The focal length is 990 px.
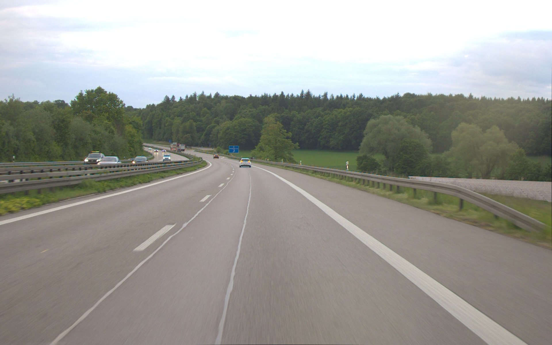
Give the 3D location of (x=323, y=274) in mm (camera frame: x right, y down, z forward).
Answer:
(634, 1359, 12771)

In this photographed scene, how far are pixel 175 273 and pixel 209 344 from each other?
485 cm

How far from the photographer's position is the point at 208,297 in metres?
10.5

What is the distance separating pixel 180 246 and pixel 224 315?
7.15 meters

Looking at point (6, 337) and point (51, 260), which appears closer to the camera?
point (6, 337)

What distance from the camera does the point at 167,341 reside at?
316 inches

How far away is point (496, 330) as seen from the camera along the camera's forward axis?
8.66 meters

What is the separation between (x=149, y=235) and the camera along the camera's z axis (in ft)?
61.5

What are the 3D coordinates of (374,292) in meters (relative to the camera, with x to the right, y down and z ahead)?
(1.13, 1.38, 11.10)

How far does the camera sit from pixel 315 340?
811 centimetres

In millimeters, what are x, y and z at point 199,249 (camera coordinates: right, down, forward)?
(-1206, 1297, 15930)

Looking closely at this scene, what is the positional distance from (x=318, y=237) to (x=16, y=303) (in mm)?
8950

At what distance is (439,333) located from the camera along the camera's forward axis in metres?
8.59

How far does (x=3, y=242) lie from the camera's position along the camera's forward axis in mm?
17086

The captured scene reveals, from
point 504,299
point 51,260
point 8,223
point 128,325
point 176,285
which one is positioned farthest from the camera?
point 8,223

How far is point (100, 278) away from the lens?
12146 millimetres

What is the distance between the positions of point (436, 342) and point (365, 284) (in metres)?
3.65

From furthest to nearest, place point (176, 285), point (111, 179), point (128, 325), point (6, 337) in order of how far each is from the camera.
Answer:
point (111, 179) → point (176, 285) → point (128, 325) → point (6, 337)

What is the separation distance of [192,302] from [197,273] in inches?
98.8

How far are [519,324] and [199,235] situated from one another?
10558mm

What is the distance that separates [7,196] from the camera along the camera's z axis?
29.5 m

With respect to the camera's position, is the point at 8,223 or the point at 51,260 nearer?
the point at 51,260

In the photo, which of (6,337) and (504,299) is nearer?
(6,337)
